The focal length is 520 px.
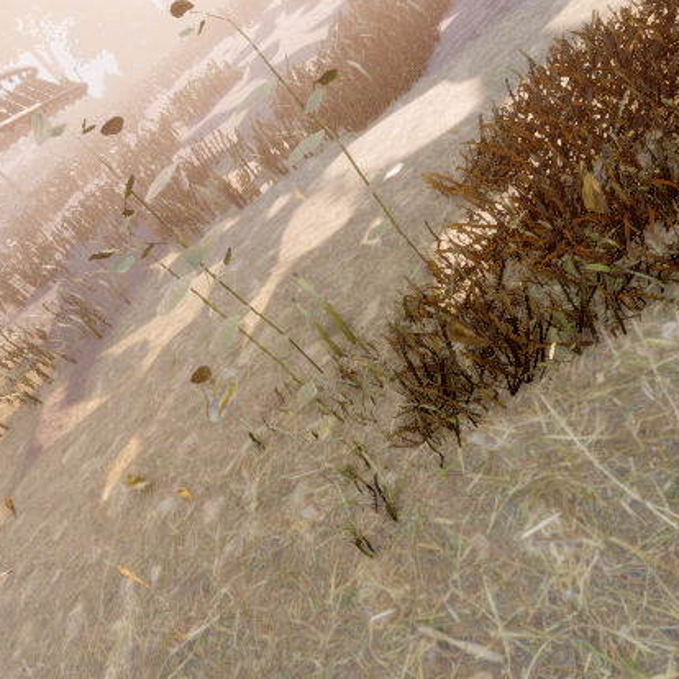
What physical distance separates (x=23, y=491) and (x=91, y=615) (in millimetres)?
5820

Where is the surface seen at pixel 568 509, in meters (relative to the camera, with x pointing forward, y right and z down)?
(2.97, 1.17, 0.88)

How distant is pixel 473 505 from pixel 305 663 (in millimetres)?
1432

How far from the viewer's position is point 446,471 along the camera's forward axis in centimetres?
360

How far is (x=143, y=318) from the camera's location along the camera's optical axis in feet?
40.5

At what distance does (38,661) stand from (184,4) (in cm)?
638

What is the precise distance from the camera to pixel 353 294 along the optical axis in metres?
6.03

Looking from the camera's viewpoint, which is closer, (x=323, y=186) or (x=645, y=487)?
(x=645, y=487)

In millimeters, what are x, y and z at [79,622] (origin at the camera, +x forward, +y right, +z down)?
(5293, -2706, 2910)

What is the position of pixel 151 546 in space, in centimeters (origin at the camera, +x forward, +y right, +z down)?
(531, -195, 212)

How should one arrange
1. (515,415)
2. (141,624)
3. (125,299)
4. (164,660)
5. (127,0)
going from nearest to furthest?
(515,415)
(164,660)
(141,624)
(125,299)
(127,0)

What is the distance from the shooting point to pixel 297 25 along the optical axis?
74.1 feet

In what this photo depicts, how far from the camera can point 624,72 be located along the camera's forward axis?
15.1 ft

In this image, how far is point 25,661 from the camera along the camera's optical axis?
5.49 m

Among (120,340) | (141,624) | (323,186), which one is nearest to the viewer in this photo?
(141,624)

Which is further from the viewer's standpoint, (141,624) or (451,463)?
(141,624)

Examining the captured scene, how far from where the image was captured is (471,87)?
8103mm

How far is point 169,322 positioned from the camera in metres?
10.8

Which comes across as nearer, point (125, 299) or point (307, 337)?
point (307, 337)

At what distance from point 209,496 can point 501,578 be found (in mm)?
3124

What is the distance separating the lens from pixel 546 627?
8.88 ft

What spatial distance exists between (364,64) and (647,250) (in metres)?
11.3

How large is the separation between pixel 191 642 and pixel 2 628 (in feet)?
13.6
